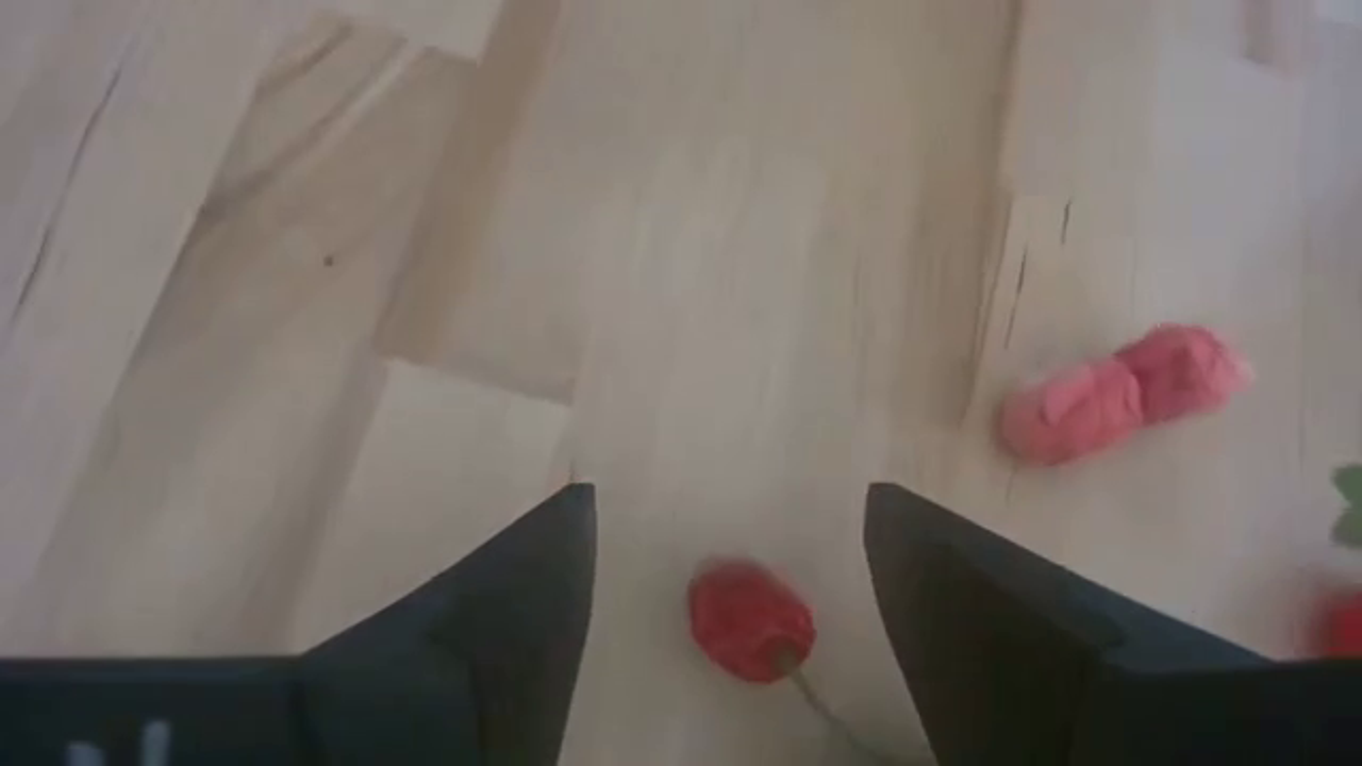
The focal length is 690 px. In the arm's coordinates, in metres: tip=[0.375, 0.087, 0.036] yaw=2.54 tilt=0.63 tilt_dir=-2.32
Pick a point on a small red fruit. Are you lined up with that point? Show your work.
Small red fruit: at (754, 630)
Going straight down, the gripper lands at: (700, 523)
Gap right in the image: about 0.009 m
Gap up in the image: about -0.022 m
Image right, in the arm's axes = (cos(yaw), sin(yaw)) = (cos(2.54), sin(2.54)) = (-0.824, 0.566)
Image up, in the arm's axes = (-sin(yaw), cos(yaw)) = (-0.566, -0.824)
Move = gap right * image right + gap up * image up = 0.009 * (-0.824, 0.566) + (-0.022) * (-0.566, -0.824) = (0.005, 0.023) m
Goal = tip + move = (0.375, 0.087) + (0.005, 0.023) = (0.380, 0.110) m
Distance to move = sqrt(0.005^2 + 0.023^2) = 0.024 m
Lined up (within 0.02 m)? 0.024 >= 0.02, so no
